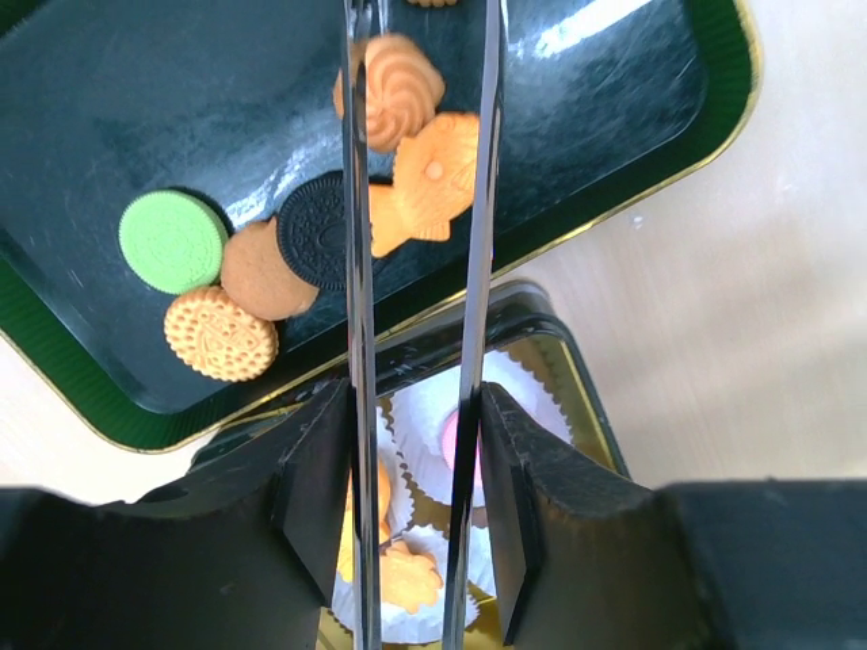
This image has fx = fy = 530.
Rejecting the object shown lower in the frame, which of the orange fish or the orange swirl would be chosen? -> The orange swirl.
If the screen darkens row by row starting at the top, which of the orange swirl or the orange fish goes dark first? -> The orange swirl.
